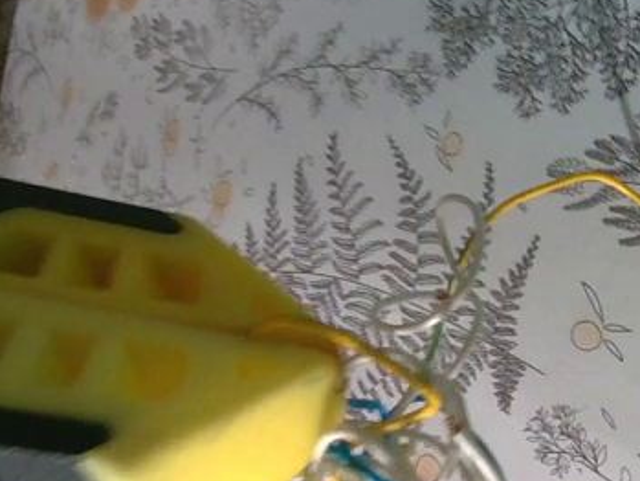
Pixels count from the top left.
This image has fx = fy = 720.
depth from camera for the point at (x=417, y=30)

23.7 cm

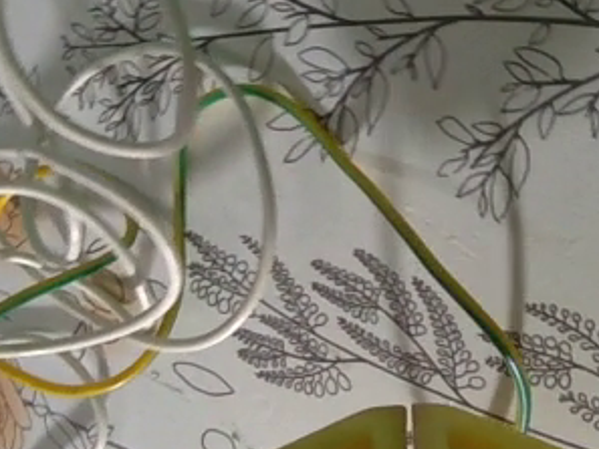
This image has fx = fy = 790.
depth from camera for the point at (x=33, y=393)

15.1 cm

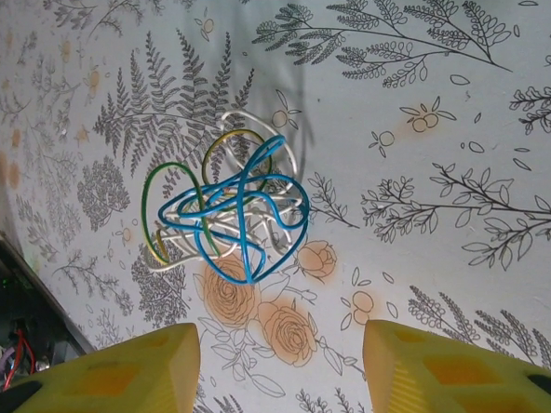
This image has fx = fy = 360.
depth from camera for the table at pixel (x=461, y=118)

12.1 cm

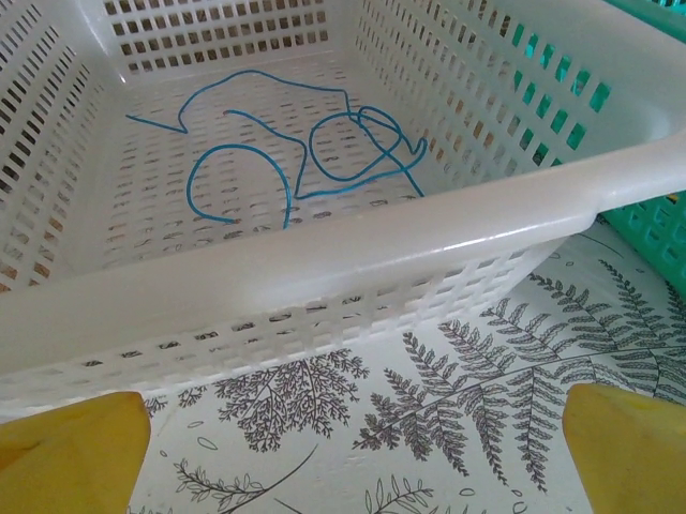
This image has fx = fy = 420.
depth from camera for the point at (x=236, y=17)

29.7 cm

